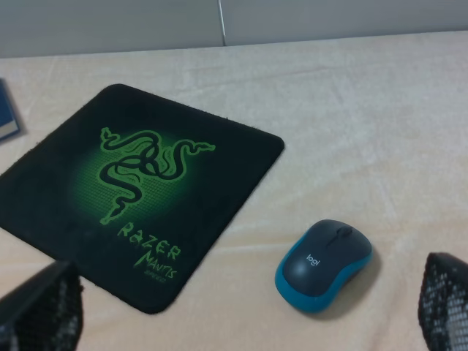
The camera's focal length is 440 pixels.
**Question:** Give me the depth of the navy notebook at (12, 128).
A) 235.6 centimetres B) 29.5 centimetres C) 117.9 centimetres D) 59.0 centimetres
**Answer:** D

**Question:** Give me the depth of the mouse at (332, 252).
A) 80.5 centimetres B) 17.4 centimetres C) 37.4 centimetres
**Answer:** C

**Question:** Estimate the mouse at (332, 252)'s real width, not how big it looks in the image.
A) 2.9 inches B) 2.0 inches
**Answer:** B

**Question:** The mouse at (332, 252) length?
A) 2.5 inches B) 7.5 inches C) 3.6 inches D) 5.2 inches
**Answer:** C

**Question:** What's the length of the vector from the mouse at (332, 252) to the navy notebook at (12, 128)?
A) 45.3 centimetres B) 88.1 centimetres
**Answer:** A

